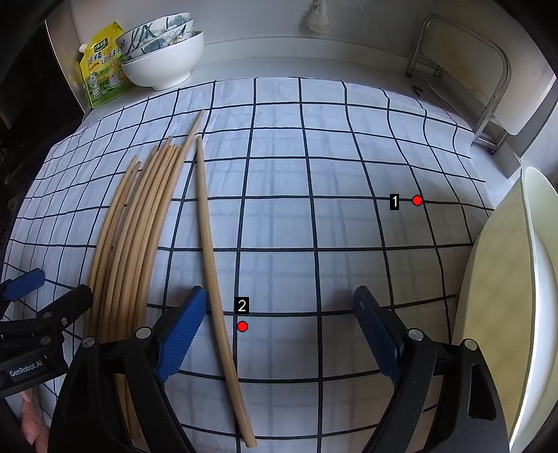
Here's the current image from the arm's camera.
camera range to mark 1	146 mm
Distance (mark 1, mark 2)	158 mm
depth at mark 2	112 mm
